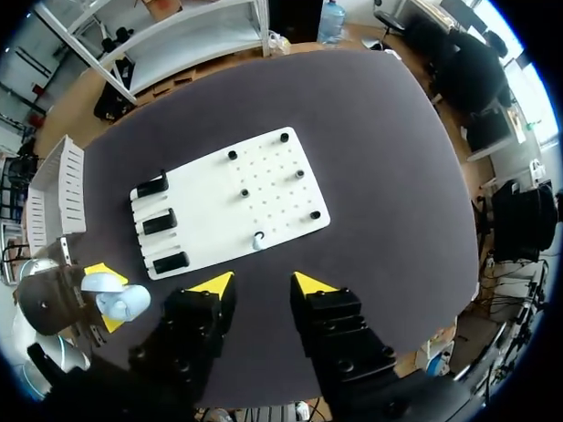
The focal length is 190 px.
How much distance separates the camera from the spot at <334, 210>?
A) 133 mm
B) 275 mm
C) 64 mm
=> B
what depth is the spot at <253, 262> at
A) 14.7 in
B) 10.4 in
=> B
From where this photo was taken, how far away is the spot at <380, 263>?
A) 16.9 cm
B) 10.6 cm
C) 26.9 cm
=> C
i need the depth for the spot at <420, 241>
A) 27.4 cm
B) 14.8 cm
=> A
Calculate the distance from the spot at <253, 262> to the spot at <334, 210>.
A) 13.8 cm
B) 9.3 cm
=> A
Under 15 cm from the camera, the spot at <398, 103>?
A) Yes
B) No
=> B
